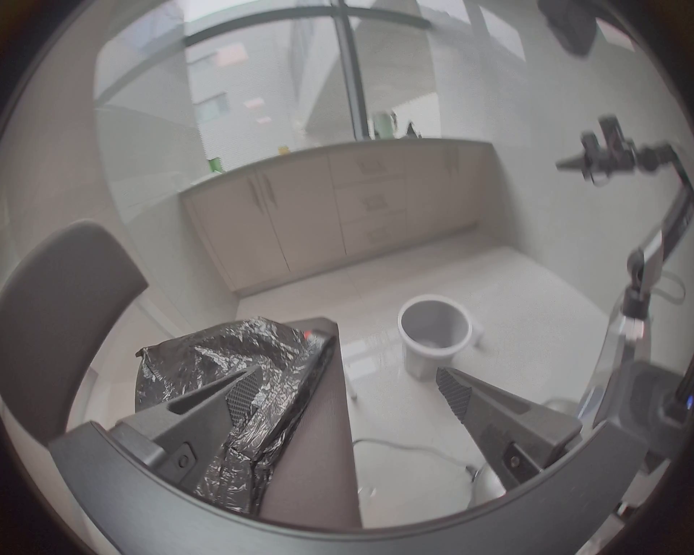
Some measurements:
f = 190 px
1. What distance separates the surface at (x=459, y=145) from the camera?
~96.8 cm
2. For the surface at (x=403, y=252) and the surface at (x=222, y=310), which is farther from the camera?
the surface at (x=403, y=252)
3. The surface at (x=198, y=314) vs the surface at (x=251, y=241), which is nearer the lens?
the surface at (x=198, y=314)
4. What's the camera's distance to the surface at (x=465, y=205)?
~124.6 cm
5. How much distance separates the camera from the surface at (x=361, y=110)?
~107.4 cm
6. Roughly how far is the surface at (x=222, y=310) from the surface at (x=361, y=110) in the actual scene?
~162.6 cm
